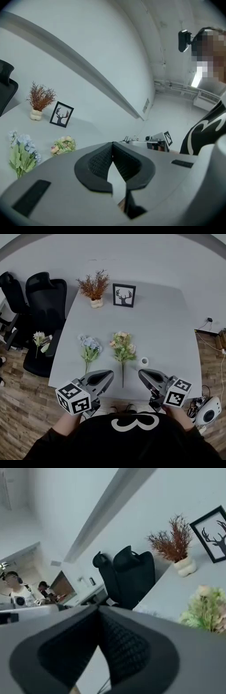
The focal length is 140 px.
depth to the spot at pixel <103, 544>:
1.57 metres
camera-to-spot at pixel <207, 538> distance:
0.49 metres
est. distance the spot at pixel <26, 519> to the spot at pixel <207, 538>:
3.15 metres
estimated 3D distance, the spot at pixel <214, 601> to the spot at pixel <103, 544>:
1.42 metres
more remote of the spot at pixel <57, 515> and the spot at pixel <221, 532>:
the spot at pixel <57, 515>
